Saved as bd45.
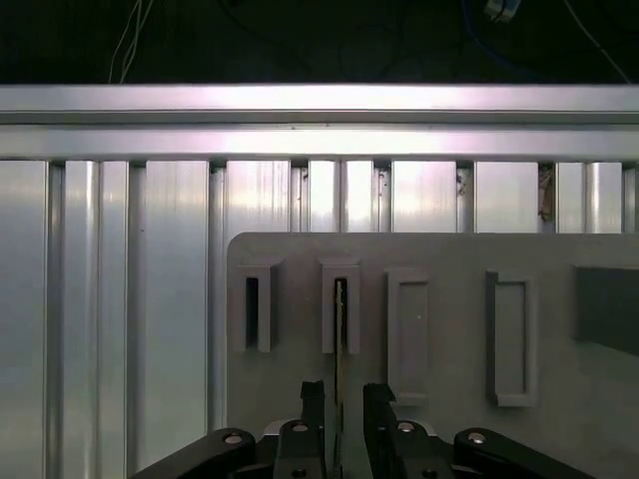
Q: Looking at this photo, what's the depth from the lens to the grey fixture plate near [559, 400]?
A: 18.0 cm
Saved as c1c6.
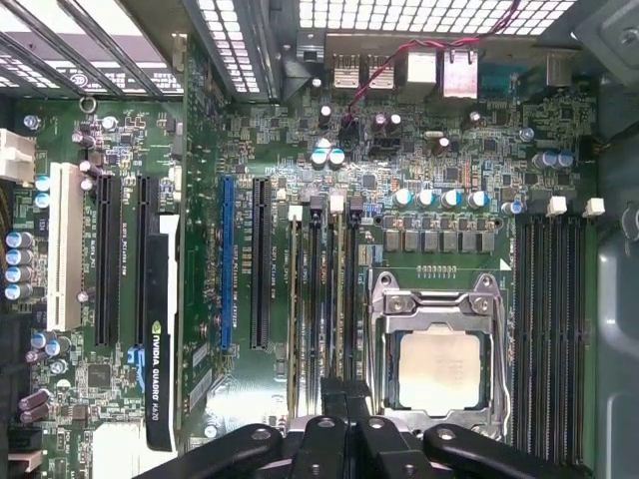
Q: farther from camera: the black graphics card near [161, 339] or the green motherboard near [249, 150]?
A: the green motherboard
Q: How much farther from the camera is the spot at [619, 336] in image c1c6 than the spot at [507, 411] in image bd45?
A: 2.7 cm
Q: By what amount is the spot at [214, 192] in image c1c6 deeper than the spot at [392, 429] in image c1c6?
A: 7.2 cm
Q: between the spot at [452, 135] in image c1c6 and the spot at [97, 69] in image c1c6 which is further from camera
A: the spot at [452, 135] in image c1c6
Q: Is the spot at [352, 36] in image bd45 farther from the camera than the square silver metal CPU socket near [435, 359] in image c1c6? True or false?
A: true
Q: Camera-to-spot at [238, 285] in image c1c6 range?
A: 21.5 cm
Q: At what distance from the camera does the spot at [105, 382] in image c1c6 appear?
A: 21.1 cm
